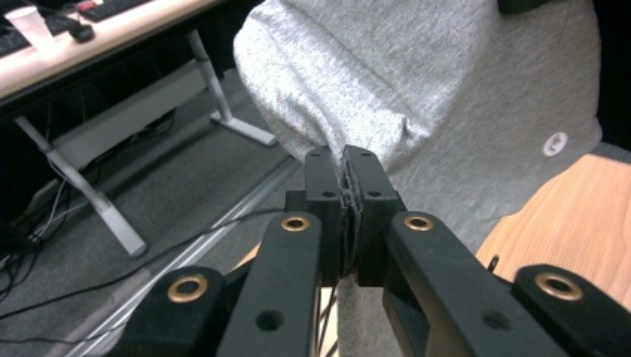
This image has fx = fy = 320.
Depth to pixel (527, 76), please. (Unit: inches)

approx. 6.5 inches

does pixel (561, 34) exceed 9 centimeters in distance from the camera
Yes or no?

yes

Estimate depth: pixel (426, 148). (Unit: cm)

approx. 16.5 centimeters

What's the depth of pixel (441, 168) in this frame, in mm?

approx. 176 millimeters

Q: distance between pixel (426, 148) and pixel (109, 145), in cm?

approx. 154.3 centimeters

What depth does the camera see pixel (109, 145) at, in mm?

approx. 1380 millimeters

